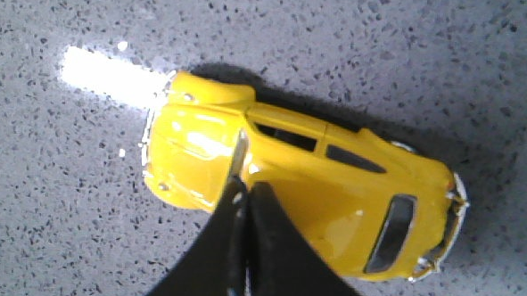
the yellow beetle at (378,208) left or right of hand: right
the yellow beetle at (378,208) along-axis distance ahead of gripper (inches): 0.3
